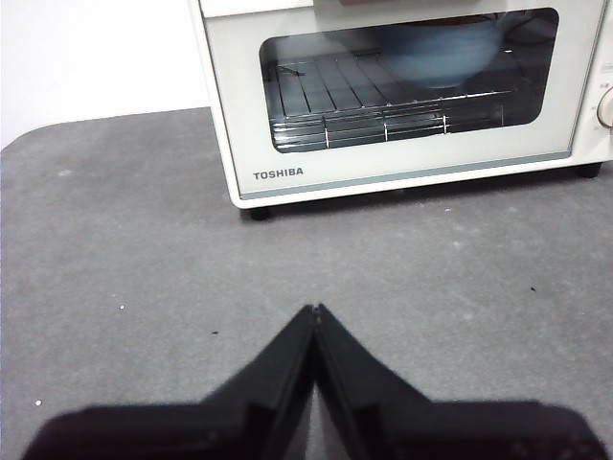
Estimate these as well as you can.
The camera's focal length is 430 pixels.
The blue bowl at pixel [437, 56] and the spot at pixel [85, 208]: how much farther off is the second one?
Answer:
12.0 cm
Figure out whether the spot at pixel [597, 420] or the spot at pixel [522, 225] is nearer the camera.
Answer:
the spot at pixel [597, 420]
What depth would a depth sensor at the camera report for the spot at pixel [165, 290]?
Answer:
32.7 cm
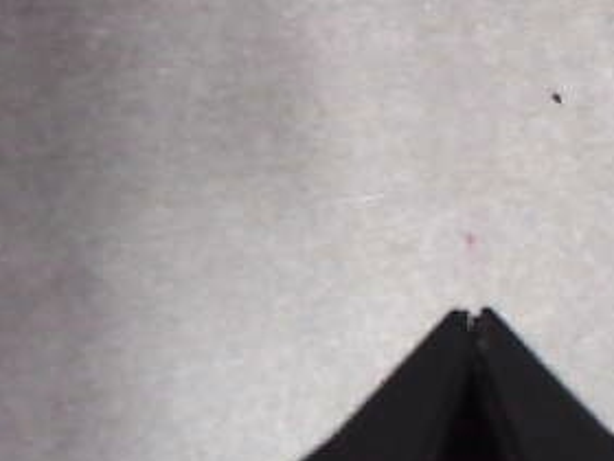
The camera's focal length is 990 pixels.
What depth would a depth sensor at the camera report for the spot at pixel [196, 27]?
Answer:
24.8 cm
